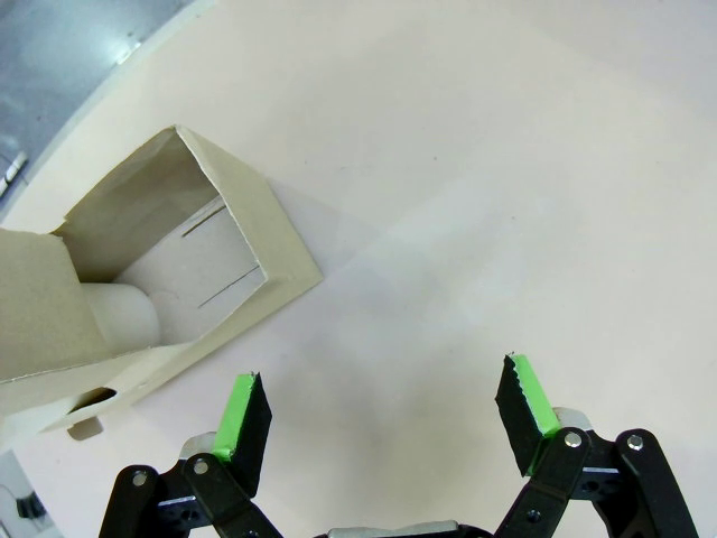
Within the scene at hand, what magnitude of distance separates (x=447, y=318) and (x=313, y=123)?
0.148m

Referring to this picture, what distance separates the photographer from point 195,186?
0.748 feet

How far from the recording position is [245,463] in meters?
0.102

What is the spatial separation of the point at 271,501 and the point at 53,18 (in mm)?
2682

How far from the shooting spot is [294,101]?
252 mm

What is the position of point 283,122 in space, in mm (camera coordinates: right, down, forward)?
(-49, -100, 252)

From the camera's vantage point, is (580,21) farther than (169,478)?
Yes

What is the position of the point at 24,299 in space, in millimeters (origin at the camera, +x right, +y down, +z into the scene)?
(-134, 10, 124)

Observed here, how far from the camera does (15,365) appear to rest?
0.336 feet

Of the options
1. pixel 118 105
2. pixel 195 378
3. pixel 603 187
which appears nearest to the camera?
pixel 603 187

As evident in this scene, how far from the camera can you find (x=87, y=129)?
28.0 centimetres

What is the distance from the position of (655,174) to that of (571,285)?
0.335 feet

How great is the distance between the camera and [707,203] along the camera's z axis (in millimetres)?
206

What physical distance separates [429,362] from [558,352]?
0.257 ft

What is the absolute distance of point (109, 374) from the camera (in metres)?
0.164

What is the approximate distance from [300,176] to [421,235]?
84 millimetres

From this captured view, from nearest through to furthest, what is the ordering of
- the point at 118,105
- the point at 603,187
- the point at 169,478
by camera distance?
the point at 169,478 < the point at 603,187 < the point at 118,105

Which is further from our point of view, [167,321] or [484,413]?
[167,321]

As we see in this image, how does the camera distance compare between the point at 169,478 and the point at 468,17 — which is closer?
the point at 169,478

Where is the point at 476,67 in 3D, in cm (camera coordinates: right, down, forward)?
(7.8, -13.6, 23.6)

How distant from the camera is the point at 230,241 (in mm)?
252

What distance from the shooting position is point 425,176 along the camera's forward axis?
0.776ft

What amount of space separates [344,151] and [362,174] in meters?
0.019
